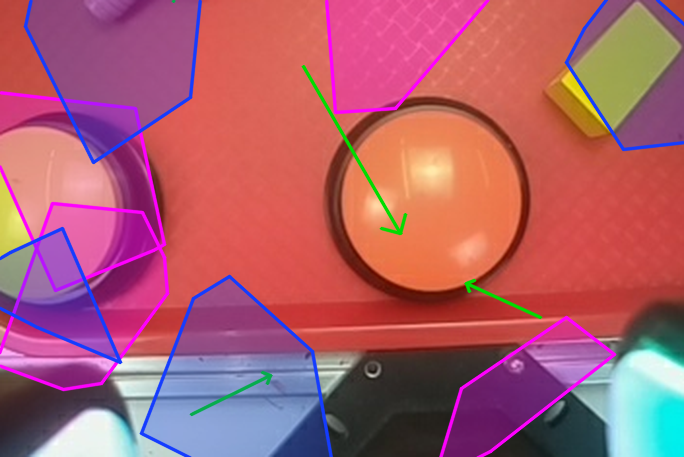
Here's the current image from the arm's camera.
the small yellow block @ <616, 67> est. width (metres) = 0.031
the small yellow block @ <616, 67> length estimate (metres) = 0.059
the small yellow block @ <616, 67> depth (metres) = 0.269
